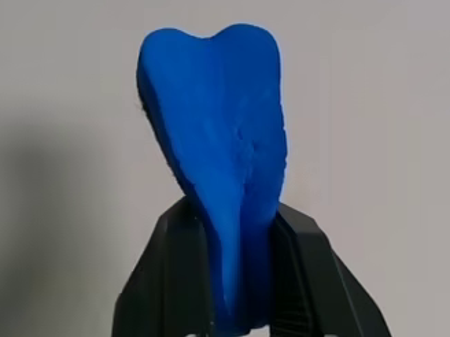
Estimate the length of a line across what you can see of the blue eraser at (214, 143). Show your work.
Actual size: about 6.8 cm
Endpoints: (206, 39), (230, 336)
Size in the image = sqrt((230 - 206)^2 + (336 - 39)^2) = 298 px
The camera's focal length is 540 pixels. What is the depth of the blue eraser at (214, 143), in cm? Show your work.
Depth = focal length * actual size / size in the image = 540 * 6.8 / 298 = 12.3 cm
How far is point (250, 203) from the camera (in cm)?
11.8
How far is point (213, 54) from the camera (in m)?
0.13
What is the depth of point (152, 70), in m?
0.12
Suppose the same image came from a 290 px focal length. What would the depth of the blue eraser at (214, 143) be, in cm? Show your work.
Depth = focal length * actual size / size in the image = 290 * 6.8 / 298 = 6.6 cm
